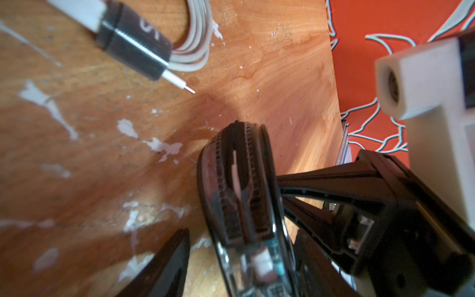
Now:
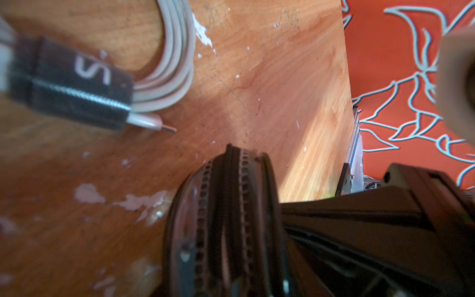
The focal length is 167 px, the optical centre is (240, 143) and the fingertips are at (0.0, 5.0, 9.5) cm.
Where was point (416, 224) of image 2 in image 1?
[372, 176]
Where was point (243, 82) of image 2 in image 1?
[245, 73]
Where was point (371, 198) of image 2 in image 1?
[345, 167]
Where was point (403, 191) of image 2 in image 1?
[366, 163]
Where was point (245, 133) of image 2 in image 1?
[245, 115]
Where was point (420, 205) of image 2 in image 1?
[376, 168]
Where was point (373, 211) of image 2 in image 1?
[346, 173]
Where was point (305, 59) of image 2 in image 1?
[297, 67]
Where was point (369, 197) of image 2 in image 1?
[343, 166]
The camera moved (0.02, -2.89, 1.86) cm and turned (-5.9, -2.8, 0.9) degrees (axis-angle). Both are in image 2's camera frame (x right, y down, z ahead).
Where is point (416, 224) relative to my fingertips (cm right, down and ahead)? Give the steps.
Same point in image 1: (372, 176)
Lens distortion: small
Without the rotation = (372, 176) rotated by (5.9, 2.8, -0.9) degrees = (384, 157)
Shift in y = 157 - 224 = -67 px
Pixels from centre = 157 - 143 = 14 px
Depth = (focal length × move down - pixels from centre × move ahead) / shift = (167 × (-2.89) - 14 × 1.86) / (-67) = (-482.63 - 26.04) / (-67) = -508.67 / (-67) = 7.6 cm
Right of the camera ≈ 8.1 cm
Down from the camera ≈ 3.5 cm
Offset = (right, down, depth) - fingertips = (8.1, 3.5, 7.6) - (0.0, 5.0, 9.5) = (8.1, -1.5, -1.9) cm
If I closed now, would that point be between the fingertips? no
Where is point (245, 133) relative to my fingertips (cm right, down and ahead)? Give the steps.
Same point in image 1: (245, 115)
Lens distortion: small
Without the rotation = (245, 115) rotated by (5.9, 2.8, -0.9) degrees = (253, 97)
Shift in y = 97 - 133 = -36 px
Pixels from centre = 97 - 143 = -46 px
Depth = (focal length × move down - pixels from centre × move ahead) / shift = (167 × (-2.89) - (-46) × 1.86) / (-36) = (-482.63 - (-85.56)) / (-36) = -397.07 / (-36) = 11.0 cm
Right of the camera = (x - centre x) × depth / focal length = (245 - 240) × 11.0 / 167 = 0.3 cm
Down from the camera = (y - centre y) × depth / focal length = (133 - 143) × 11.0 / 167 = -0.7 cm
Offset = (right, down, depth) - fingertips = (0.3, -0.7, 11.0) - (0.0, 5.0, 9.5) = (0.3, -5.7, 1.5) cm
If I closed now, would that point be between the fingertips? no
